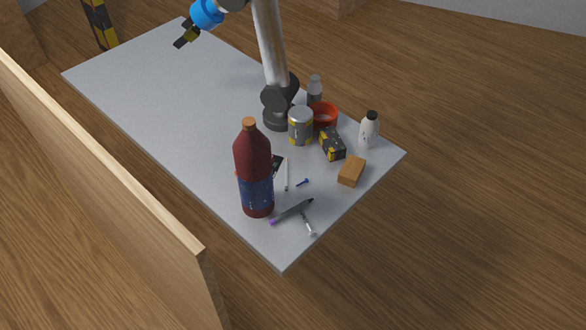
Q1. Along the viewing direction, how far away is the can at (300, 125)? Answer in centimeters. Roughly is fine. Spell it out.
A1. One hundred nineteen centimetres

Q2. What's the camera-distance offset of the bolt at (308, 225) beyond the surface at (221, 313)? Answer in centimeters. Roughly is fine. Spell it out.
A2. Twenty-three centimetres

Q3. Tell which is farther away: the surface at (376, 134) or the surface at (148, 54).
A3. The surface at (148, 54)

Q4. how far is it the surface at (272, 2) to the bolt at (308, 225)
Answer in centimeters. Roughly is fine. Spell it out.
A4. Fifty-six centimetres

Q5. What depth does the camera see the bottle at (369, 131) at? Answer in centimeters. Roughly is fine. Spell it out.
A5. One hundred twenty centimetres

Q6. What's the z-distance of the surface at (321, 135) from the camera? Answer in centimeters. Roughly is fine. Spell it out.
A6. One hundred twenty-three centimetres

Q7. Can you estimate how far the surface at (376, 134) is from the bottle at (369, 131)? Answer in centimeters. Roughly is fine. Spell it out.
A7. Three centimetres

